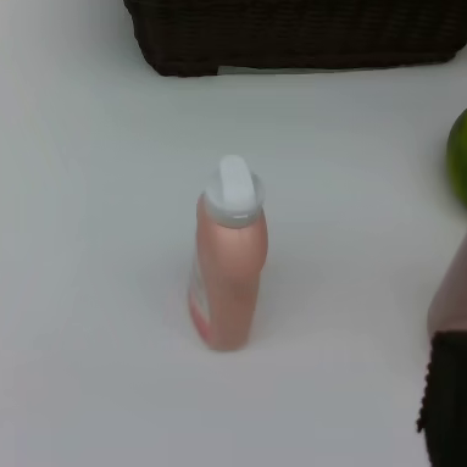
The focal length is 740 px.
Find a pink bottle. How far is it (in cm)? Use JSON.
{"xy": [229, 260], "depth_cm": 34.1}
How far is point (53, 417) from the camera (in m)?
0.38
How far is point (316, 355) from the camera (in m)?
0.40
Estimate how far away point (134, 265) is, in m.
0.44
